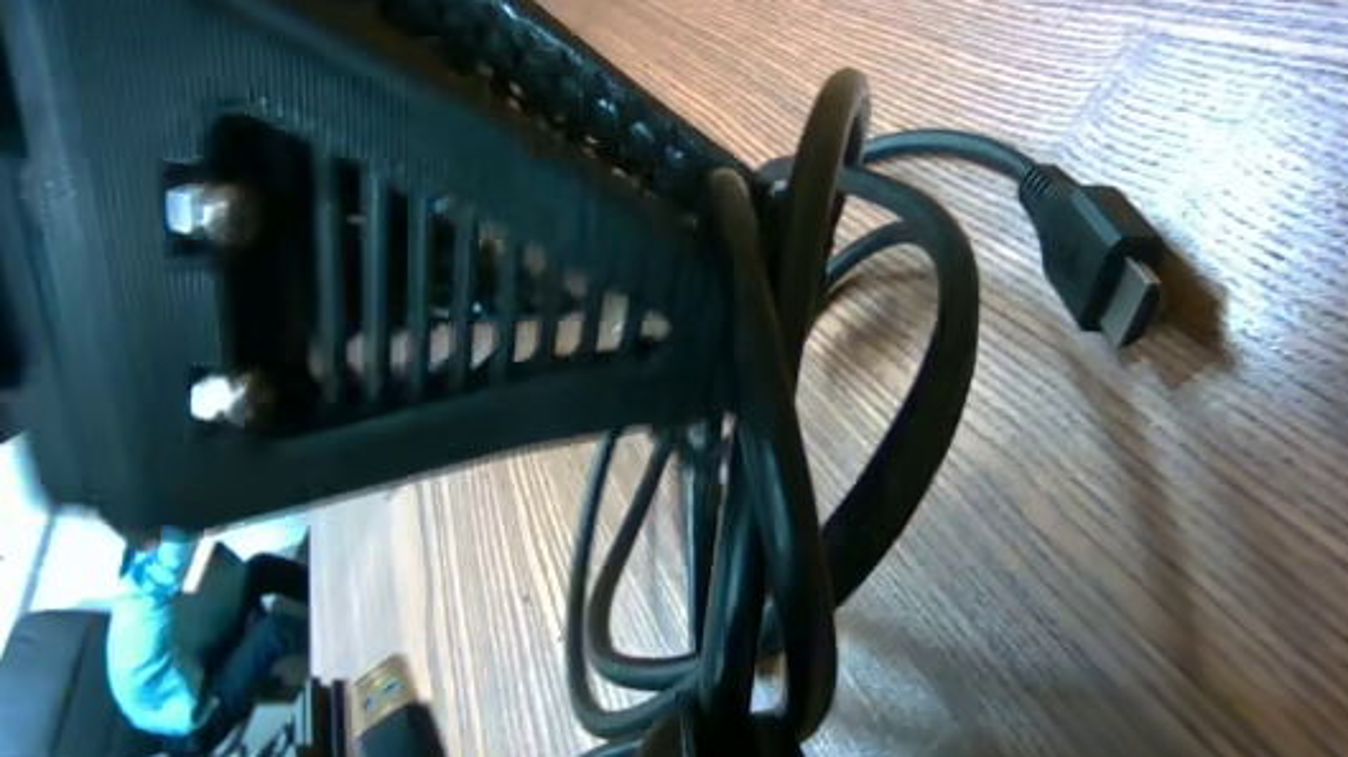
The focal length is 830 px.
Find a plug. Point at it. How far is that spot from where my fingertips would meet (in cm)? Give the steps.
Where the fingertips would meet: at (724, 755), depth ≈ 9.5 cm
Plug: at (1099, 238), depth ≈ 15.2 cm
Forward = object depth - fingertip depth = 15.2 - 9.5 = 5.7 cm
Right of the fingertips ≈ 6.9 cm
Down from the fingertips ≈ -7.4 cm
Distance = sqrt(forward^2 + right^2 + down^2) = sqrt(5.7^2 + 6.9^2 + (-7.4)^2) = 11.6 cm
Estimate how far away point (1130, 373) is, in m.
0.155
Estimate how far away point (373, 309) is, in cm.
9.2
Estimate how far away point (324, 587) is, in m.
0.585
